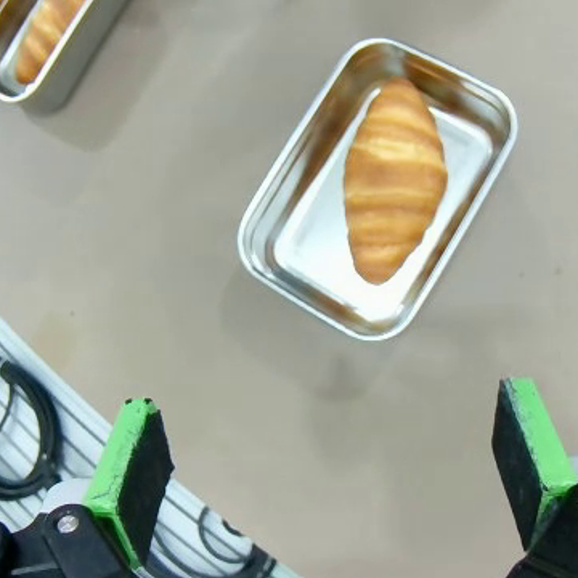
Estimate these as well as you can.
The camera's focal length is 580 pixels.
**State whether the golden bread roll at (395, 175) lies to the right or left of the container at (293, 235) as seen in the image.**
right

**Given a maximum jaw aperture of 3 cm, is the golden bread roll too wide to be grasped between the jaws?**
Yes.

